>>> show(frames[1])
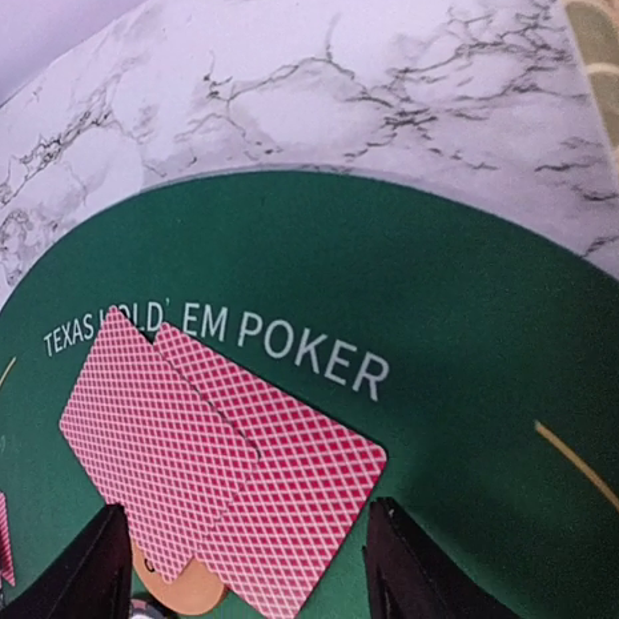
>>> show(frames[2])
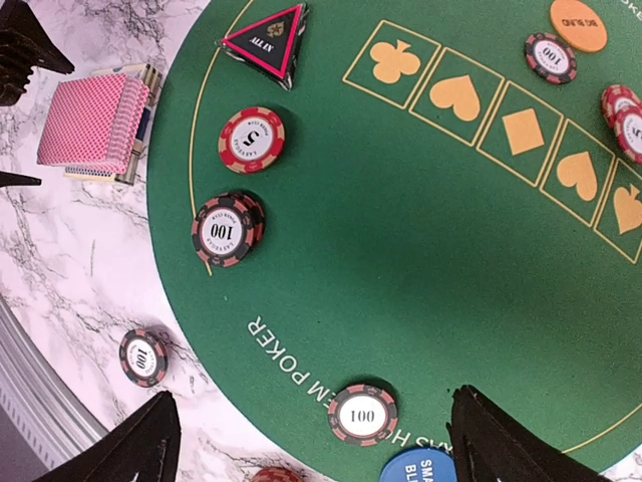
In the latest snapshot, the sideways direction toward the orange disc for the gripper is right.
